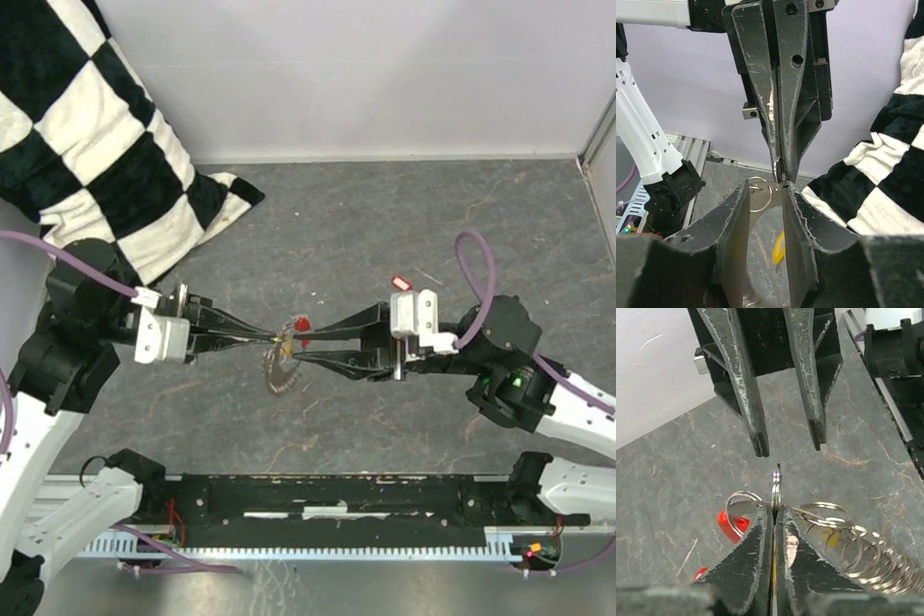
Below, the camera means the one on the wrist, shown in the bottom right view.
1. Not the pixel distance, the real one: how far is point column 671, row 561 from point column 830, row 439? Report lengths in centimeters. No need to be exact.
33 cm
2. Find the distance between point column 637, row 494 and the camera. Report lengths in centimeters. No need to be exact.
82 cm
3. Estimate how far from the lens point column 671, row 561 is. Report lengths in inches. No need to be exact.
26 in
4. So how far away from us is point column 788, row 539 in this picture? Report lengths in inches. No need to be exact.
4 in
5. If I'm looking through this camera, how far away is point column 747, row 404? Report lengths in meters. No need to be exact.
0.15 m
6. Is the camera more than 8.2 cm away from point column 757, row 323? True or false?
true
